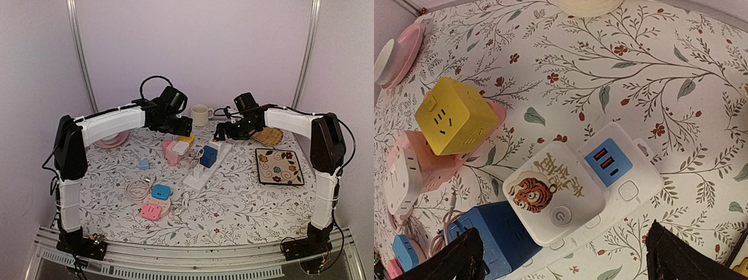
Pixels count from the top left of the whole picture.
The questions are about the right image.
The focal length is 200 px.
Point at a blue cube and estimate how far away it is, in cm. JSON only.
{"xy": [488, 233], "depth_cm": 13.0}
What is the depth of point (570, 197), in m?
0.118
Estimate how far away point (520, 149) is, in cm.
23.5
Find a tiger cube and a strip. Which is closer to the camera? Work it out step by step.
Tiger cube: at (549, 195), depth ≈ 12.2 cm
Strip: at (636, 176), depth ≈ 16.2 cm
Compare the depths: 12.2 < 16.2
Closer: tiger cube
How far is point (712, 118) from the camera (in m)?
0.174
